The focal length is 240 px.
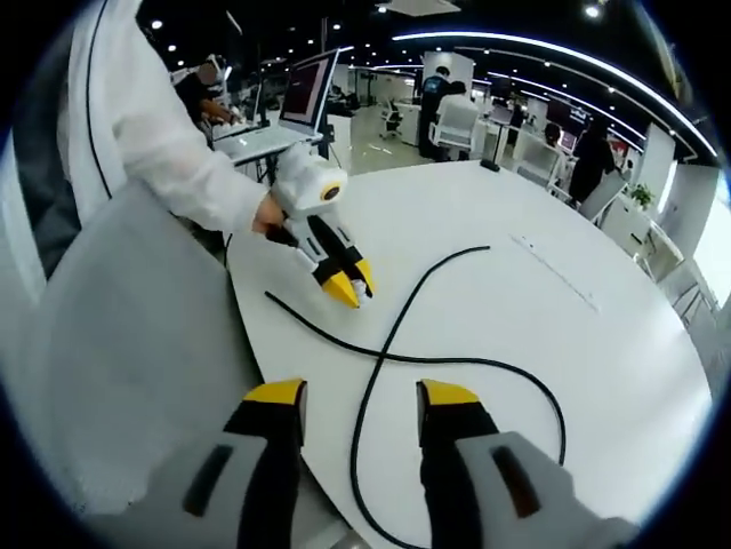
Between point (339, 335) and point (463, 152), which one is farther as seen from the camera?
point (463, 152)

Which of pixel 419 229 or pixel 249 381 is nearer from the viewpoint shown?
pixel 249 381

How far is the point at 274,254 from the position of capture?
1.373 ft

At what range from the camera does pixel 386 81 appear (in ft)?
13.43

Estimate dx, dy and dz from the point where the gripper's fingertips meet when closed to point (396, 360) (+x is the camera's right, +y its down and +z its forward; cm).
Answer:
(3.3, 4.0, 15.0)

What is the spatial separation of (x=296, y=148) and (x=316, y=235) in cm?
10.8

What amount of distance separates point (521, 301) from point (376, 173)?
0.57 metres

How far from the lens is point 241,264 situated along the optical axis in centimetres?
39.6

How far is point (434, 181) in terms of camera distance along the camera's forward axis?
0.70 metres

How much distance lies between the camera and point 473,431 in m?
0.07

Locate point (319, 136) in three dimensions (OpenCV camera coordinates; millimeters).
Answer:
(-117, -347, 520)

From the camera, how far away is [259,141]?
53.8cm

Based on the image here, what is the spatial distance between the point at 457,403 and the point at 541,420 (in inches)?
10.14

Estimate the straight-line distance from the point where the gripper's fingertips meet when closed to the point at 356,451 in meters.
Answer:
0.14

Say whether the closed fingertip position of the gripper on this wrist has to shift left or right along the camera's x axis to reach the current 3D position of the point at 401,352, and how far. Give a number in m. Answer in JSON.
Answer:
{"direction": "right", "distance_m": 0.040}

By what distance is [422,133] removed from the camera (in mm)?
3164

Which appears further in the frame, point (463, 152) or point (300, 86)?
point (463, 152)

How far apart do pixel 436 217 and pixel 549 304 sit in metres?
0.32

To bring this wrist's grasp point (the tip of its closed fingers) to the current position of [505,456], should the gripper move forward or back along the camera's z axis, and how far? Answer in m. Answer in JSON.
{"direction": "back", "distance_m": 0.078}

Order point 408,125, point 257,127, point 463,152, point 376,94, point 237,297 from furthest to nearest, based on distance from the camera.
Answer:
point 376,94 > point 408,125 > point 463,152 > point 257,127 > point 237,297

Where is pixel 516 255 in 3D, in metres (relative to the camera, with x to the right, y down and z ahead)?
(0.324, -0.044, 0.445)

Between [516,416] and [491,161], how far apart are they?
41.57 inches

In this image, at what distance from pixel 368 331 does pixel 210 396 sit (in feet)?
0.70

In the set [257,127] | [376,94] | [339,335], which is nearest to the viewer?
[339,335]

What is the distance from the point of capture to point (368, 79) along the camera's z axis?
13.577ft

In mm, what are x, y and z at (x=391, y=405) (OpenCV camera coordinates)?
(28, 143, 239)

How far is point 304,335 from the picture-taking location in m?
0.30
